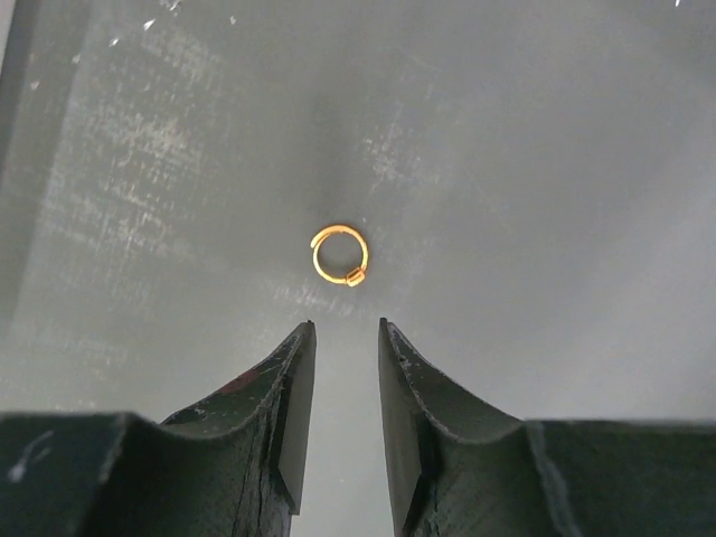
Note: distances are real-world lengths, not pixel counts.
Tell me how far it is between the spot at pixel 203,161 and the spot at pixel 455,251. 10.2 cm
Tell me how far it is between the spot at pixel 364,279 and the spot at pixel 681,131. 13.8 cm
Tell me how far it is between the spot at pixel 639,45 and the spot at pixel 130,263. 20.1 cm
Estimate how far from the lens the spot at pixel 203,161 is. 15.1 cm
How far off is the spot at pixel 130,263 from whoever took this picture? 16.2 cm
